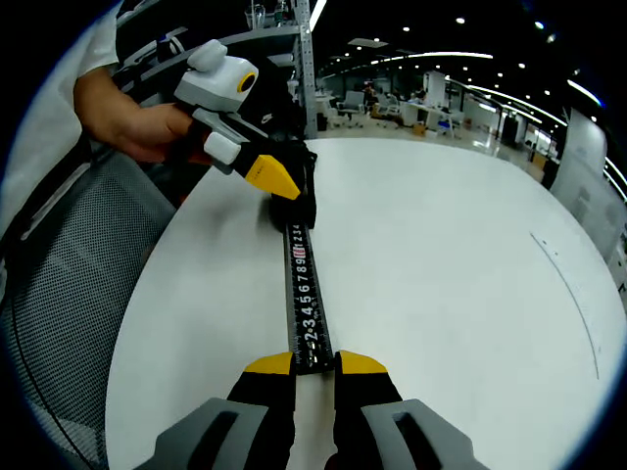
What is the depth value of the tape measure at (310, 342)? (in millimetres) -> About 115mm from the camera.
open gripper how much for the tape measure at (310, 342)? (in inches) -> Around 1.0in across.
